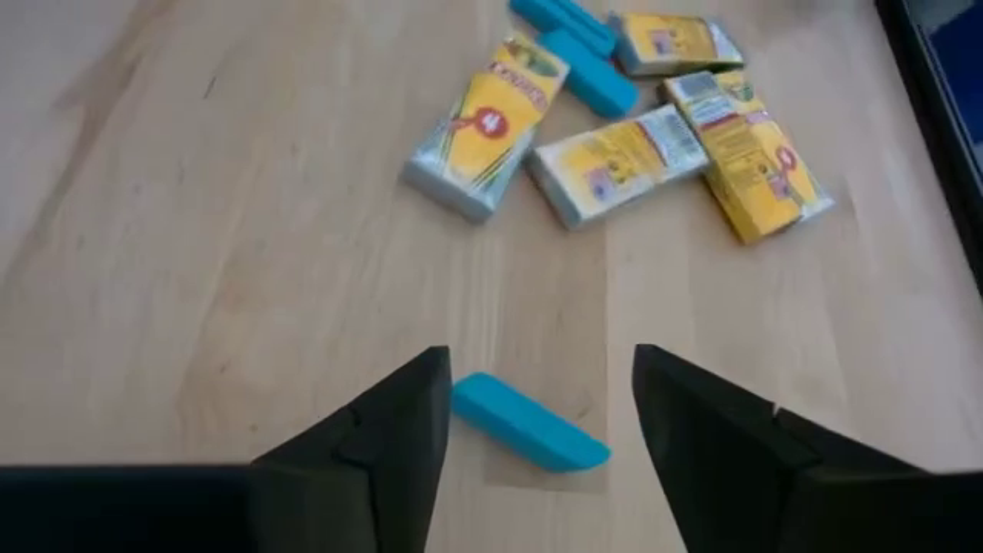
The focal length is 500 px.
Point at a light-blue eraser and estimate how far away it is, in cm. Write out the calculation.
Pixel: (519, 423)
Edge pixels: (514, 449), (541, 405)
Span in the image = sqrt((541 - 514)^2 + (449 - 405)^2) = 52 px
True span ≈ 1.7 cm
Depth = focal length * true span / span in the image = 500 * 1.7 / 52 = 16.3 cm
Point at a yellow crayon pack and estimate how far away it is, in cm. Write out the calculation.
Pixel: (463, 163)
Edge pixels: (456, 103), (528, 147)
Span in the image = sqrt((528 - 456)^2 + (147 - 103)^2) = 84 px
True span ≈ 3.5 cm
Depth = focal length * true span / span in the image = 500 * 3.5 / 84 = 20.8 cm
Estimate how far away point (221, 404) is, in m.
0.14
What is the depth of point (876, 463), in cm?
5.9
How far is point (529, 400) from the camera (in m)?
0.17
